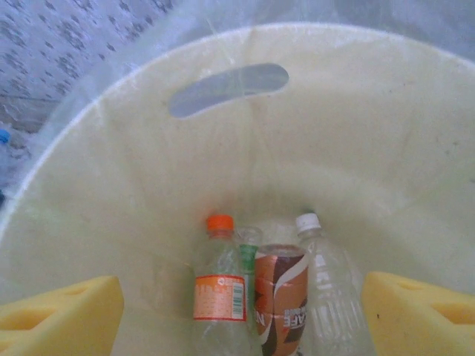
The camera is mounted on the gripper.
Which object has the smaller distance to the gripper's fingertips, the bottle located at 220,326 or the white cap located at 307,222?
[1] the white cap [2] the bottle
2
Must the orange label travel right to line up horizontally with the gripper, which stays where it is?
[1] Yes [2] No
1
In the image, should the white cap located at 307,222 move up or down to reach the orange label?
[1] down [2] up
1
